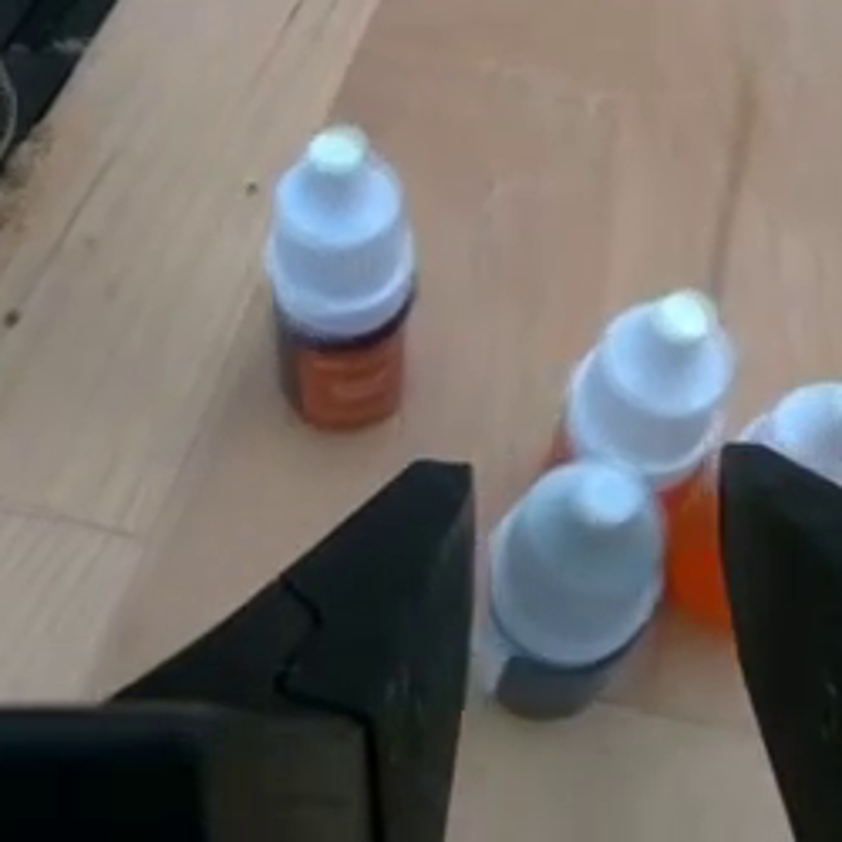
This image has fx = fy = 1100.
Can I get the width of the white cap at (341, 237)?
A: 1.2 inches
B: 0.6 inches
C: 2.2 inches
B

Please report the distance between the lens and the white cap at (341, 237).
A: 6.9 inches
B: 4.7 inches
B

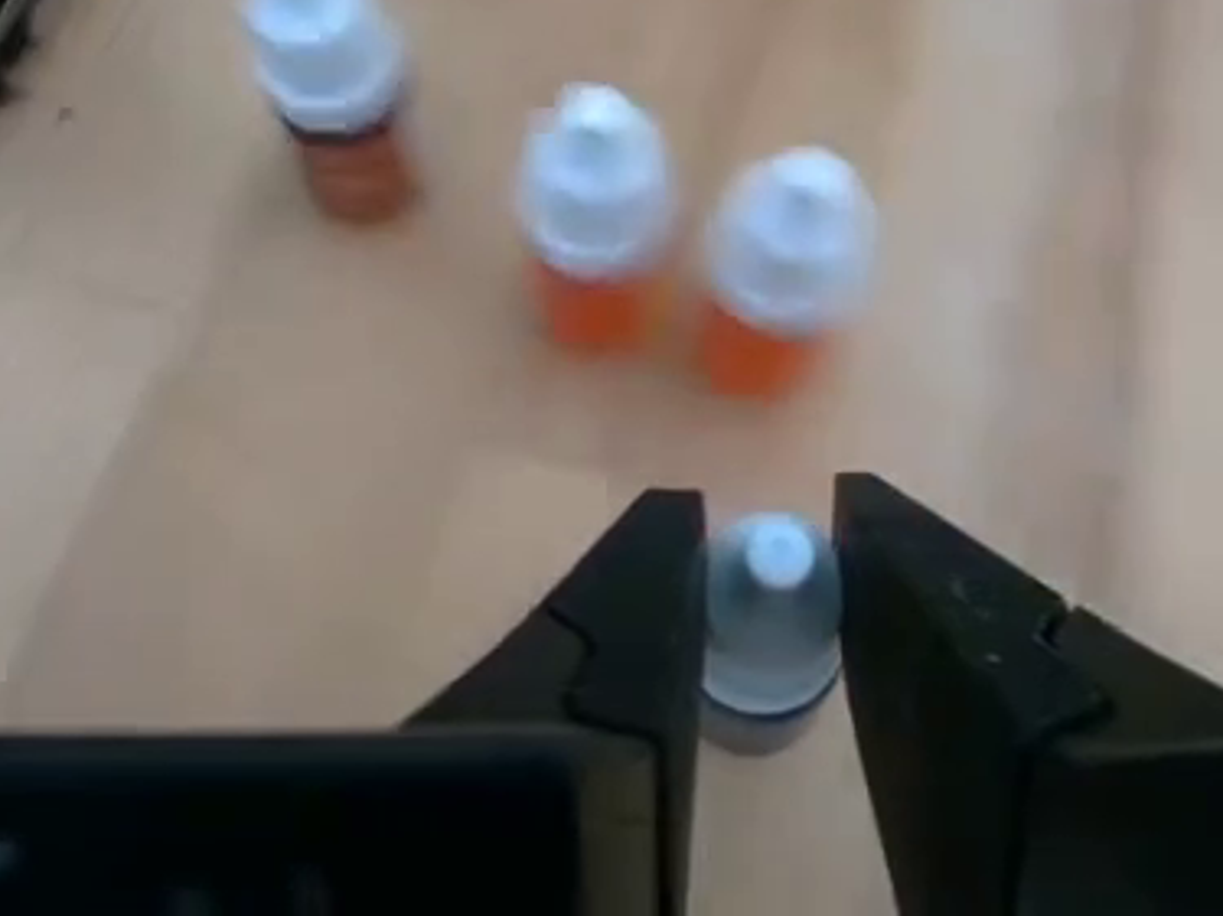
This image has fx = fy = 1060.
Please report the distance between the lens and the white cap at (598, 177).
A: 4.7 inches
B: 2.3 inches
A

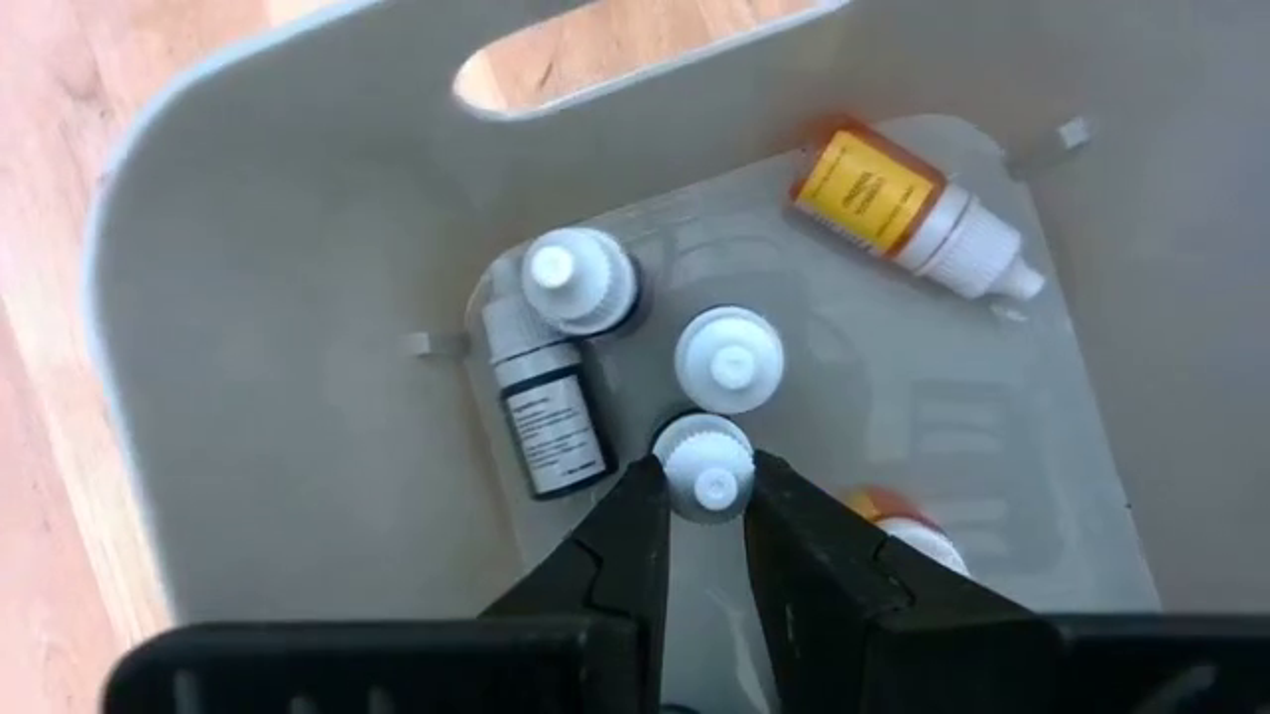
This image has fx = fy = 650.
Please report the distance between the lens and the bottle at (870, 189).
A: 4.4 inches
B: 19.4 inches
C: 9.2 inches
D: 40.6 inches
A

